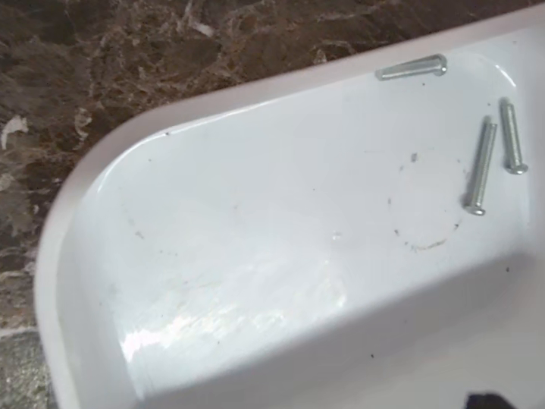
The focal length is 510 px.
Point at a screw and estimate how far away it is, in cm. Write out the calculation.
Pixel: (510, 114)
Opposite edges: (510, 100), (517, 173)
Apparent size = √((517 - 510)² + (173 - 100)²) = 73 px
Physical size ≈ 3.5 cm
Distance from the camera = focal length · physical size / apparent size = 510 · 3.5 / 73 = 24.5 cm
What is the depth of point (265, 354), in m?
0.233
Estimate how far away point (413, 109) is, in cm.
24.1
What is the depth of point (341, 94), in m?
0.228
